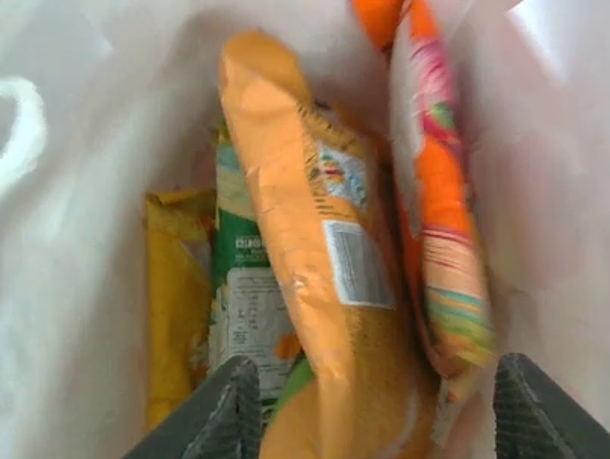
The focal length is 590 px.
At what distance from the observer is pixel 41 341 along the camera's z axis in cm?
19.5

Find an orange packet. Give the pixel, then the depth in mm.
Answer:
(323,335), 183 mm

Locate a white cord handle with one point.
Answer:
(24,141)

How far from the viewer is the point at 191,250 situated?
0.961 feet

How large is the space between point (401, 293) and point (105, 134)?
12.1 cm

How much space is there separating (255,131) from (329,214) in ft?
0.12

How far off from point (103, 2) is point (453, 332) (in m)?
0.14

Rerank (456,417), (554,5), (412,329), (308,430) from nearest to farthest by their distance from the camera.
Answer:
(554,5)
(308,430)
(412,329)
(456,417)

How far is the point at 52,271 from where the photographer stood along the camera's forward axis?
20.2cm

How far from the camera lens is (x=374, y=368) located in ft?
0.65

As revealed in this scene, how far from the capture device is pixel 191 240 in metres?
0.29

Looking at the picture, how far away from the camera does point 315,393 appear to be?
19.3 cm

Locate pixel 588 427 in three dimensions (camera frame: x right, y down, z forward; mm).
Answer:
(35, 24, 71)

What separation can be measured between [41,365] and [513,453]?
15.5 cm

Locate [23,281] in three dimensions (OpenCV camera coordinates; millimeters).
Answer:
(-83, 15, 185)

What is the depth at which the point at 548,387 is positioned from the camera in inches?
3.18

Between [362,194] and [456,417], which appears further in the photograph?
[456,417]

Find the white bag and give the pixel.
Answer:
(604,199)

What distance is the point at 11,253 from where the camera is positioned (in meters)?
0.18

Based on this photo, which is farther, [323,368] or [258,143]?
[258,143]
